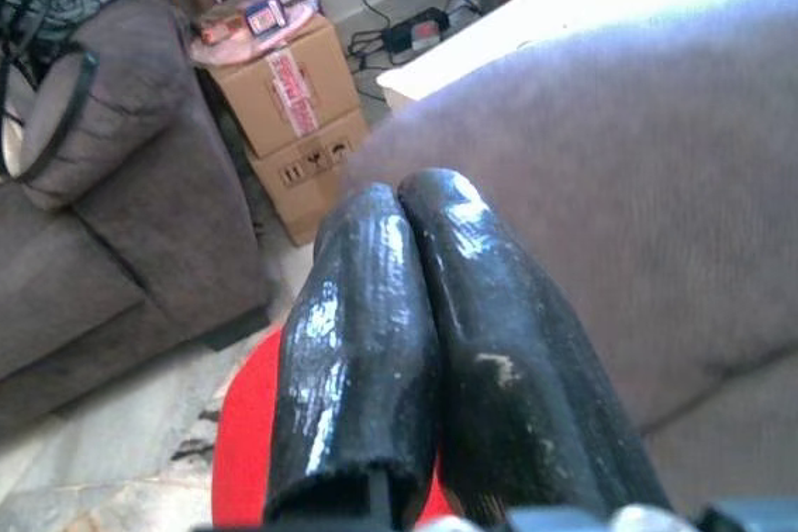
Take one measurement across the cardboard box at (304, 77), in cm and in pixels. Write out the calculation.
True size ≈ 22.1 cm
Endpoints: (236, 114), (344, 57)
Apparent size = √((344 − 236)² + (114 − 57)²) = 122 px
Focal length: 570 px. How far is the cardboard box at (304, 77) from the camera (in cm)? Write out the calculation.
Depth = focal length × true size / apparent size = 570 × 22.1 / 122 = 103.3 cm
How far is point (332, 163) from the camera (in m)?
1.129
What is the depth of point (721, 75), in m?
0.346
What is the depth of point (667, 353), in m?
0.316
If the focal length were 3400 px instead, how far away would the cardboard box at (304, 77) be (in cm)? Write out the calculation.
Depth = focal length × true size / apparent size = 3400 × 22.1 / 122 = 615.9 cm
